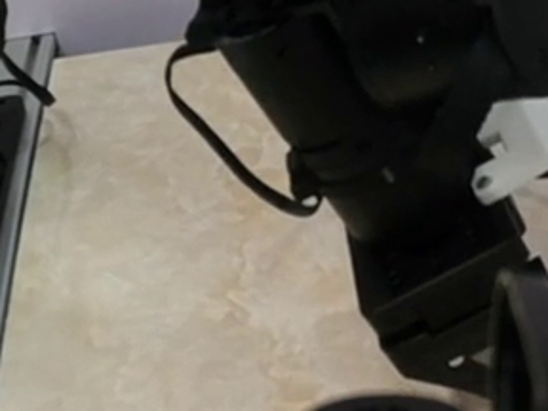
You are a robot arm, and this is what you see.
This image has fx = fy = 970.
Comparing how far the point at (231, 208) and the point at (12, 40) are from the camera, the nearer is the point at (231, 208).
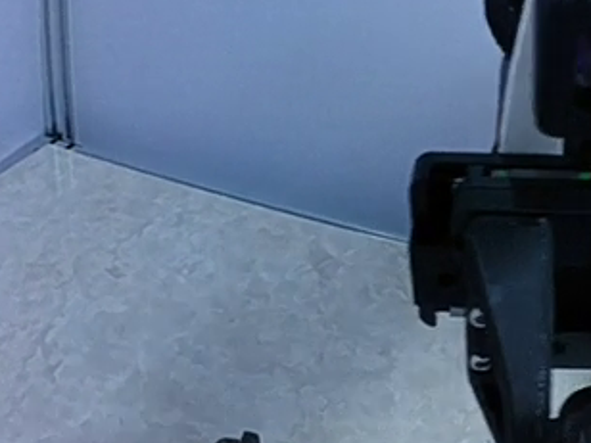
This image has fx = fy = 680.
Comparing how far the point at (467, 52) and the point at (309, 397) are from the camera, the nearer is the point at (309, 397).
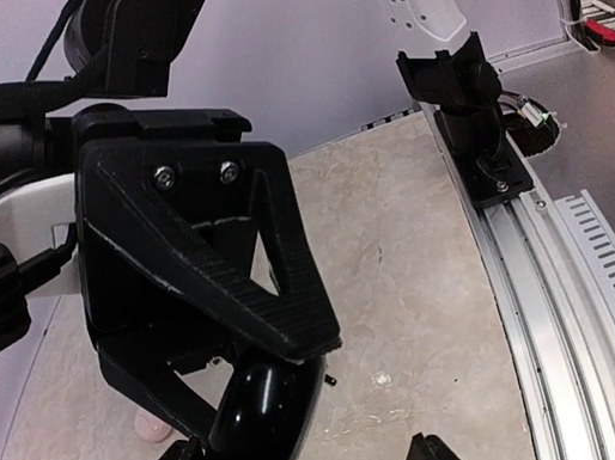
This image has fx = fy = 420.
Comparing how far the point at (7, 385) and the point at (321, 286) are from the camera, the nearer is the point at (321, 286).
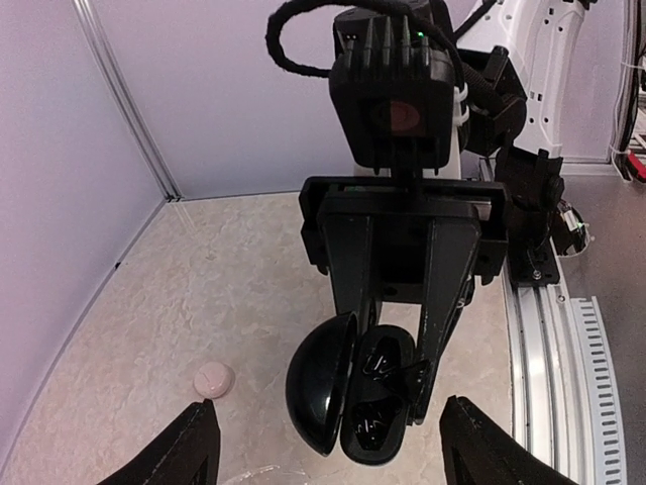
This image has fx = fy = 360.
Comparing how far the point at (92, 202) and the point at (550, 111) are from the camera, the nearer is the point at (550, 111).
